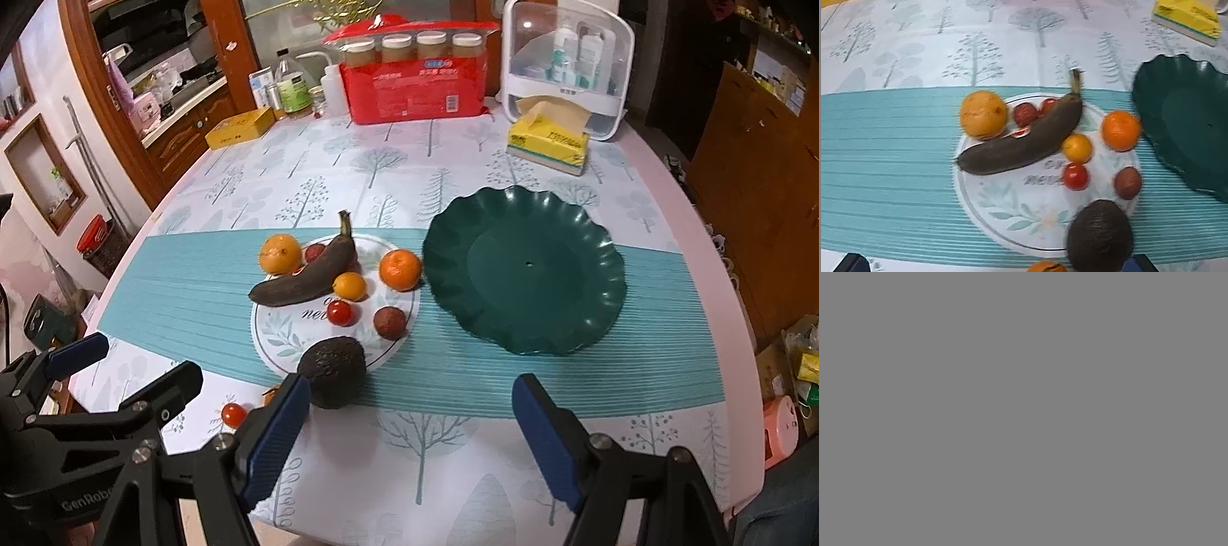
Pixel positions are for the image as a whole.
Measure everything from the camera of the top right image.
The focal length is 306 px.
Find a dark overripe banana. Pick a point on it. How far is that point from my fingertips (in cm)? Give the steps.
Where the fingertips would meet: pixel (992, 250), depth ≈ 13.1 cm
Dark overripe banana: pixel (1024, 145), depth ≈ 29.5 cm
Forward = object depth - fingertip depth = 29.5 - 13.1 = 16.4 cm
Right of the fingertips ≈ 3.2 cm
Down from the fingertips ≈ -5.9 cm
Straight-line distance = √(forward² + right² + down²) = √(16.4² + 3.2² + (-5.9)²) = 17.7 cm
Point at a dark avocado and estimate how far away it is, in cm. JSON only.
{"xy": [1100, 238], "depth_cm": 22.1}
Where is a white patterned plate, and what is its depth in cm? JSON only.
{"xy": [1020, 212], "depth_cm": 29.2}
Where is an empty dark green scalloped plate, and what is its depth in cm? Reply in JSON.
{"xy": [1206, 128], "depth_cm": 32.6}
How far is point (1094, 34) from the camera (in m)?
0.437
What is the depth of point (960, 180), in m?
0.314
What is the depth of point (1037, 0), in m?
0.500
